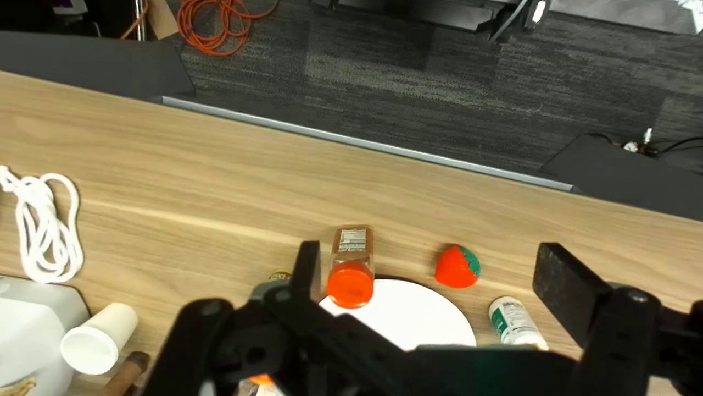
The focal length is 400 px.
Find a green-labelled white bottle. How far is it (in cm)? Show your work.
Pixel: (515, 322)
Edges: (499, 338), (531, 318)
Size in pixels = √((531 - 499)² + (338 - 318)²) = 38 px
Real size ≈ 4.2 cm
Depth = focal length × real size / size in pixels = 400 × 4.2 / 38 = 44.2 cm
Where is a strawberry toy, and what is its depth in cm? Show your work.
Pixel: (457, 267)
Edges: (436, 260), (480, 275)
Size in pixels = √((480 - 436)² + (275 - 260)²) = 46 px
Real size ≈ 4.8 cm
Depth = focal length × real size / size in pixels = 400 × 4.8 / 46 = 41.7 cm
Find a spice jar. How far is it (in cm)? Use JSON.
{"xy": [351, 265], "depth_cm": 36.8}
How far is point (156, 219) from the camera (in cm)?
47.4
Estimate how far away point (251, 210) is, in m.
0.463
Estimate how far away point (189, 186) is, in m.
0.458
